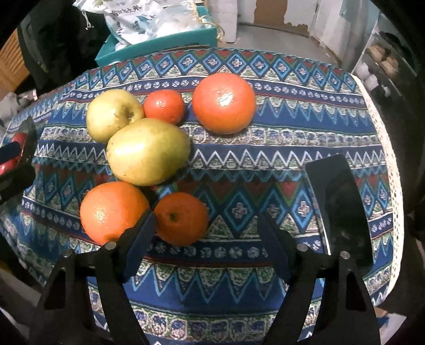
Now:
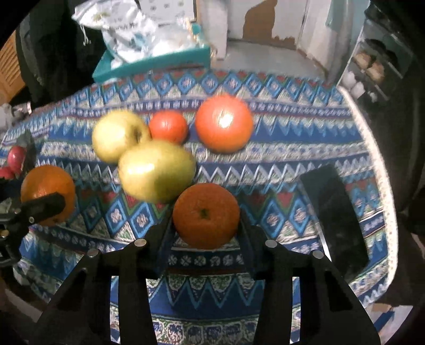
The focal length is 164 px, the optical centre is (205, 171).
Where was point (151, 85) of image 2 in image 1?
[150, 65]
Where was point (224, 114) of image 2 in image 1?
[223, 92]
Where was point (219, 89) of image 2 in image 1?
[221, 69]
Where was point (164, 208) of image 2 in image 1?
[157, 190]
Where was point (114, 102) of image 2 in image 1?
[113, 84]
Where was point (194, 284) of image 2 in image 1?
[182, 275]
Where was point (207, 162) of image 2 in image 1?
[205, 144]
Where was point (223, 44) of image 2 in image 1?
[233, 28]
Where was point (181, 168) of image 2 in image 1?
[172, 148]
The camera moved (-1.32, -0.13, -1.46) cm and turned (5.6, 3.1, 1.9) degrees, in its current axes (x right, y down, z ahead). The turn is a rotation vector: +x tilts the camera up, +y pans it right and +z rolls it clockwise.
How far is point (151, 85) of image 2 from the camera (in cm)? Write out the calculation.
Same point in image 1: (150, 65)
Lens distortion: too large to triangulate
Depth by eye ~ 23.3 cm
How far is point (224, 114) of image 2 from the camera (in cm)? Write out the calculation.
Same point in image 1: (223, 92)
Lens distortion: too large to triangulate
Depth by eye ~ 16.0 cm
